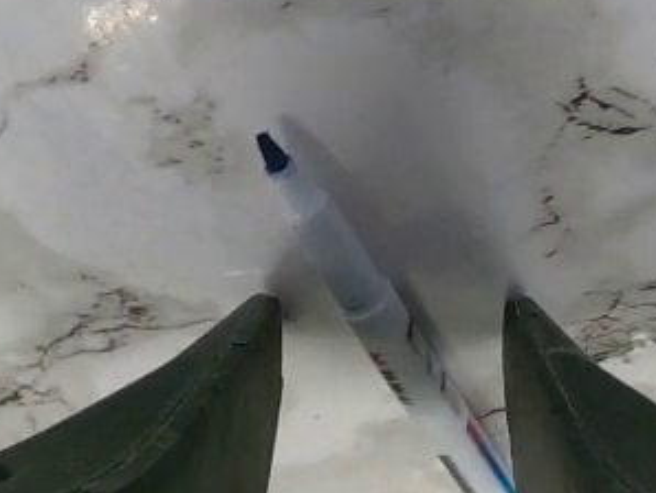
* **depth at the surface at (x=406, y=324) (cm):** 15.2
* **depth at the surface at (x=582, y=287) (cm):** 14.2
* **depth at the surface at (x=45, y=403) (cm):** 18.1
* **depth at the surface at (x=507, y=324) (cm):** 13.7
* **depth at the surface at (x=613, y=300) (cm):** 14.4
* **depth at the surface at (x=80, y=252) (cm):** 15.0
